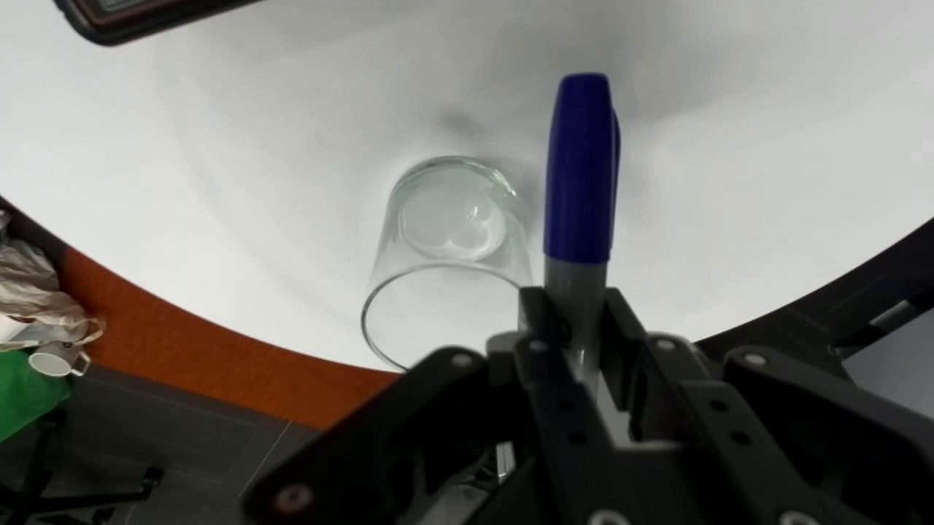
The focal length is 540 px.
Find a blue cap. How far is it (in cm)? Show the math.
Pixel: (585, 126)
Edges: (575, 262), (590, 73)
Apparent span = sqrt((590 - 575)**2 + (262 - 73)**2) = 190 px
True span ~ 4.8 cm
Distance from the camera = focal length * true span / apparent span = 540 * 4.8 / 190 = 13.6 cm
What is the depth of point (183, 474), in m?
2.029
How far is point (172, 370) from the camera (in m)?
1.581
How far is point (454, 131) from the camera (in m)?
0.269
